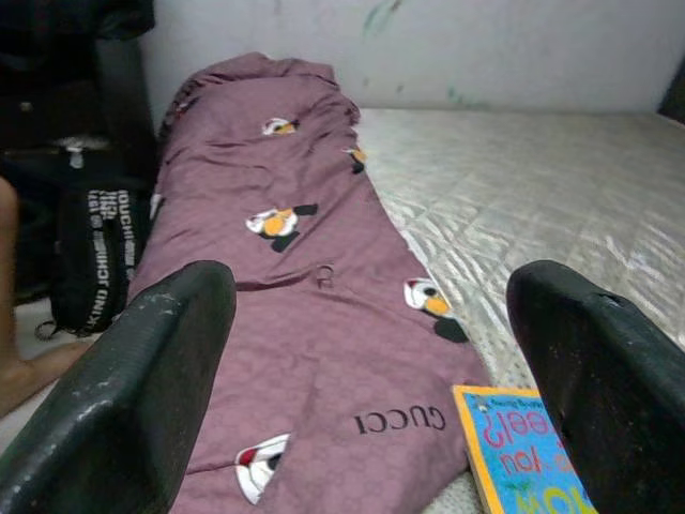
- Is the gap between the camera and the point at column 582, row 427 smaller than 5 centimeters? (Y/N)
- N
- Which is closer: the point at column 472, row 180, the blanket at column 288, row 269? Answer in a sentence.
- It looks like the blanket at column 288, row 269 is nearer.
- What's the depth of the point at column 191, row 229 in this frame? Tell me briefly.
- Estimated at 76.0 centimeters.
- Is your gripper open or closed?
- Open.
- Tell me if the point at column 534, row 233 is farther away than the point at column 333, row 339. (Y/N)
- Y
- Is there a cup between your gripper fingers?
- No, there isn't.
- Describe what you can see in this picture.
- Between two black gripper fingers, a mauve cloth with cartoon prints lies on a pale quilted surface, with a colourful book at the lower right, and a black bag and part of someone's bare limb at the left.
